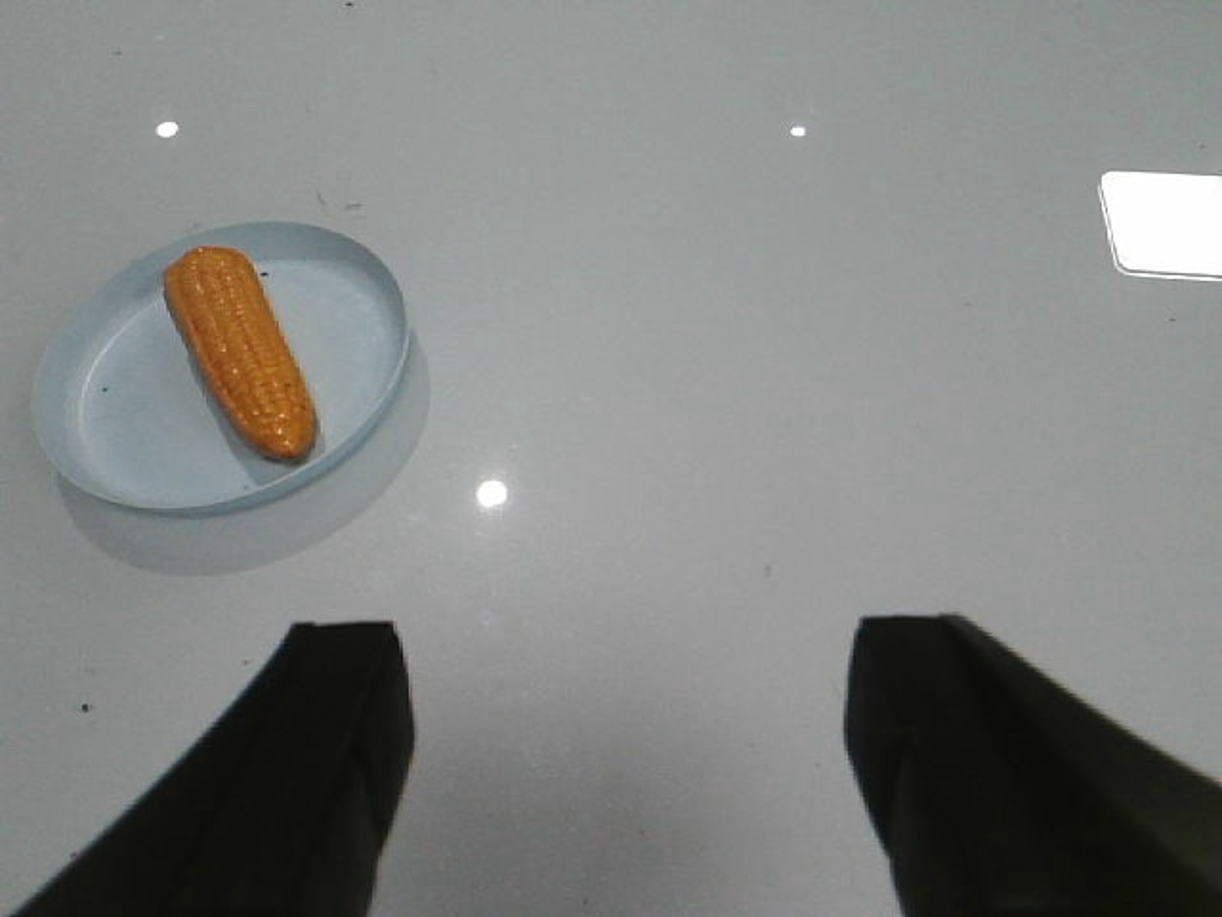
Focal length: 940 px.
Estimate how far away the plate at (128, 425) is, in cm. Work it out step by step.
True size: about 18.3 cm
Edges: (50, 457), (396, 284)
Size in pixels = sqrt((396 - 50)^2 + (457 - 284)^2) = 387 px
Depth = focal length * true size / size in pixels = 940 * 18.3 / 387 = 44.4 cm
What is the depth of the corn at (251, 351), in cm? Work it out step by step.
True size: about 4.0 cm
Edges: (202, 376), (283, 336)
Size in pixels = sqrt((283 - 202)^2 + (376 - 336)^2) = 90 px
Depth = focal length * true size / size in pixels = 940 * 4.0 / 90 = 41.8 cm
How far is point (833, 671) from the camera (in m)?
0.375
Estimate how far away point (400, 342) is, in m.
0.481
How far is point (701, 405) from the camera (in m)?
0.454
